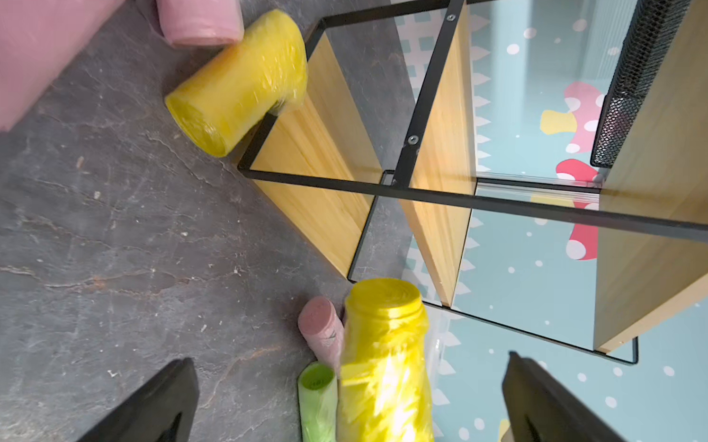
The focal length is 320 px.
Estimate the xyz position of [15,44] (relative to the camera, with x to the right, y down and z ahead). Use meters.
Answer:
(-0.148, -0.072, 0.130)

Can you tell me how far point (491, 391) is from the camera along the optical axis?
0.719 meters

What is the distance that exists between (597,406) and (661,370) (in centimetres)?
13.6

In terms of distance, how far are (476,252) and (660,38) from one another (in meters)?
0.587

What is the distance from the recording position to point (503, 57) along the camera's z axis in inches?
23.77

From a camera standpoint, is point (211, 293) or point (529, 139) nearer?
point (211, 293)

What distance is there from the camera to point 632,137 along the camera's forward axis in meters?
0.336

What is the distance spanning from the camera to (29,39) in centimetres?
13.3

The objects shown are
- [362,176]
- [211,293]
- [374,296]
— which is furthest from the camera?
[362,176]

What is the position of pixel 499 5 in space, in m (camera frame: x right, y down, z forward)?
(0.246, -0.343, 0.524)

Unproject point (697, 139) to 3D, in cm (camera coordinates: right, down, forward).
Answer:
(21.7, -4.9, 20.4)

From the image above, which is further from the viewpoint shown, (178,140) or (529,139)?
(529,139)

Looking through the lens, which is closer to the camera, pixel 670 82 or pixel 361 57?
pixel 670 82

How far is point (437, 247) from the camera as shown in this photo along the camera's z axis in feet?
1.059

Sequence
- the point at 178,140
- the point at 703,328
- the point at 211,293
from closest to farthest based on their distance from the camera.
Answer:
the point at 178,140, the point at 211,293, the point at 703,328

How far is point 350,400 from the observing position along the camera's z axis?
0.158 meters

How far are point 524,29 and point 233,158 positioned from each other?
0.548 meters

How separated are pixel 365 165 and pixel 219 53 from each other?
1.012ft

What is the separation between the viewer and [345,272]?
52.0cm

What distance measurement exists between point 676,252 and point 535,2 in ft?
1.532

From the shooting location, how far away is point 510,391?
0.304ft

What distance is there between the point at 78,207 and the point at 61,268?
0.036 meters

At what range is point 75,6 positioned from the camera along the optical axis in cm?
14.5
